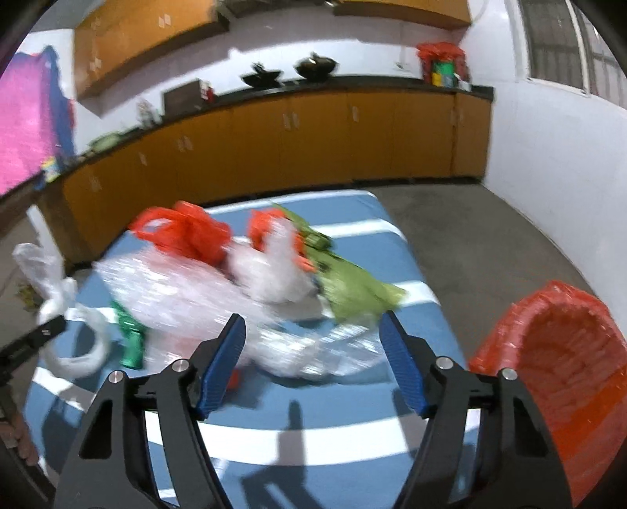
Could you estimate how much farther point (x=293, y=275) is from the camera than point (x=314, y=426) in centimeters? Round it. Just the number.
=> 6
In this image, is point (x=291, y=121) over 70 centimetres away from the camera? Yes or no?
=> yes
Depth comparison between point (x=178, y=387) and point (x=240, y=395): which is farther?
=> point (x=240, y=395)
